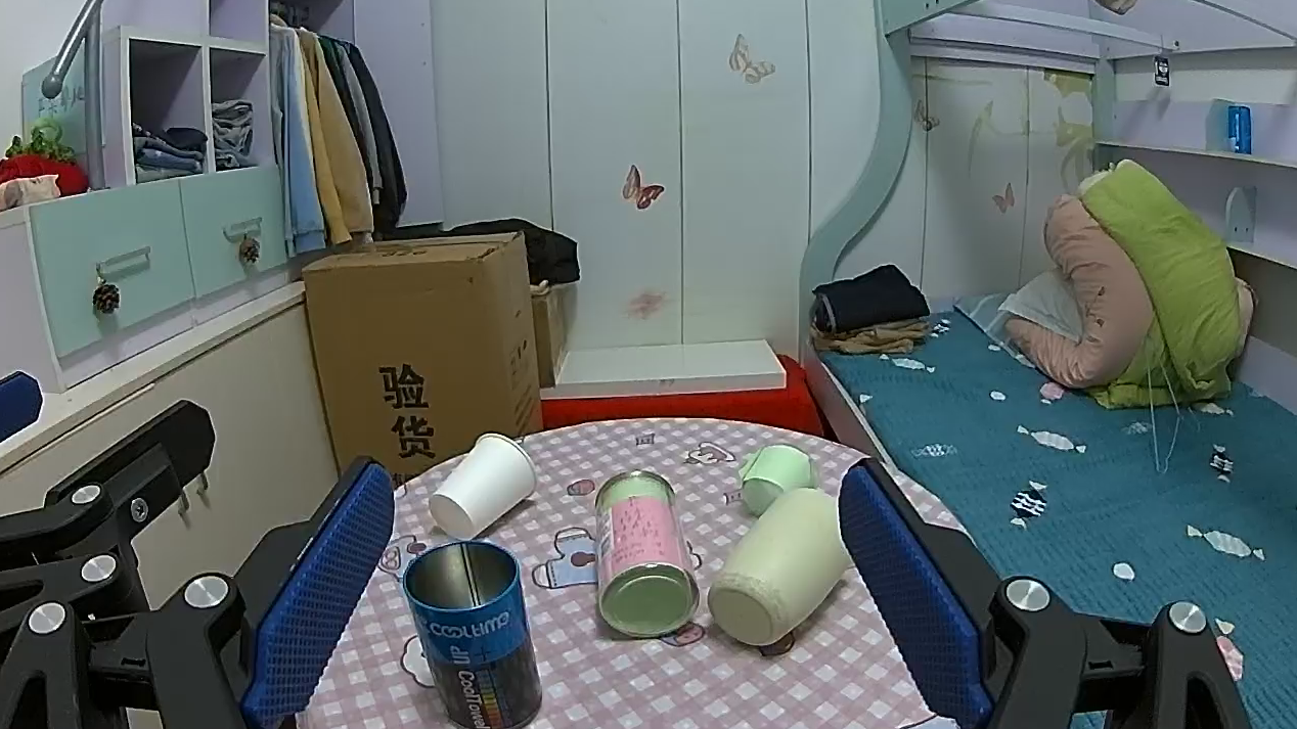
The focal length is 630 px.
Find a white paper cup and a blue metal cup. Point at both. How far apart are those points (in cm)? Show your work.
White paper cup: pixel (484, 482), depth ~ 53.6 cm
Blue metal cup: pixel (473, 634), depth ~ 29.1 cm
Difference across the image ~ 4.2 cm
Depth difference = 53.6 - 29.1 = 24.5 cm
Total distance = sqrt(difference across the image**2 + depth difference**2) = sqrt(4.2**2 + 24.5**2) = 24.9 cm
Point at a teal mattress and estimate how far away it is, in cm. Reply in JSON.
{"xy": [1123, 449], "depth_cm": 96.7}
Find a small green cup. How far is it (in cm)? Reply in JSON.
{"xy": [774, 473], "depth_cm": 52.0}
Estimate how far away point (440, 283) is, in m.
1.23
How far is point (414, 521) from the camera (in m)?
0.56
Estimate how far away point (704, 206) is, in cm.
189.8
